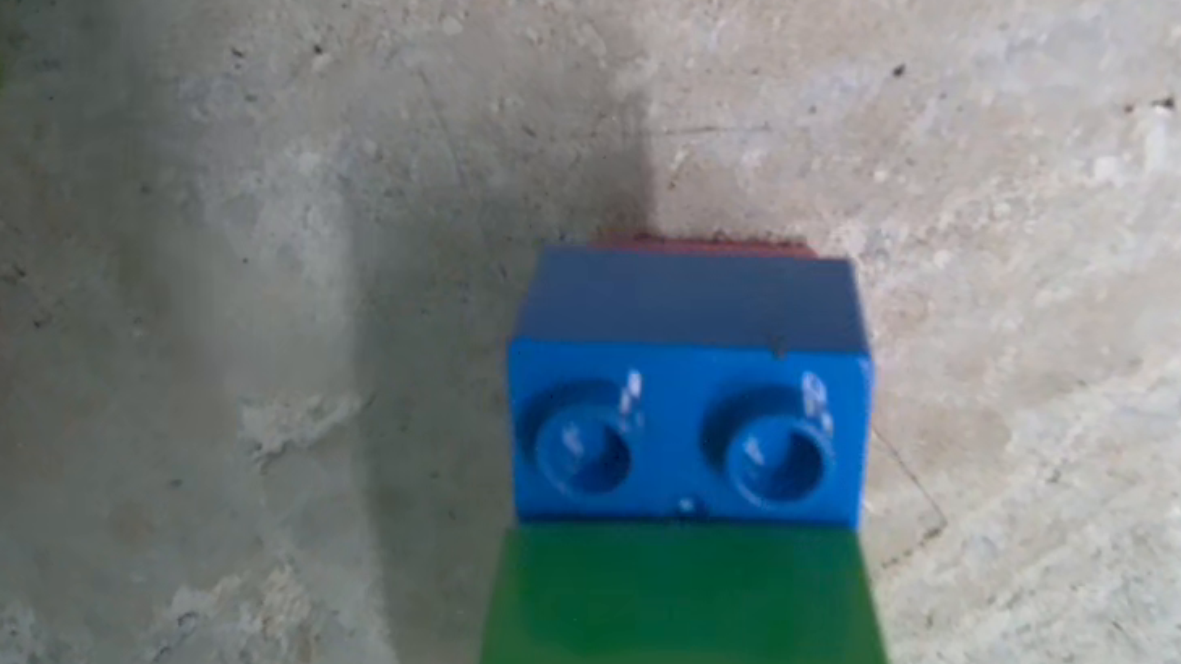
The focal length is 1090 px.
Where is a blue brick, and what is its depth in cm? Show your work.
Location: (684, 363)
Edge pixels: (507, 382), (870, 390)
Size in the image = √((870 - 507)² + (390 - 382)²) = 363 px
Actual size ≈ 3.0 cm
Distance = focal length · actual size / size in the image = 1090 · 3.0 / 363 = 9.0 cm
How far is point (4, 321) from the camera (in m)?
0.167
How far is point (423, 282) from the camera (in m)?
0.157
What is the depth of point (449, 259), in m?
0.155
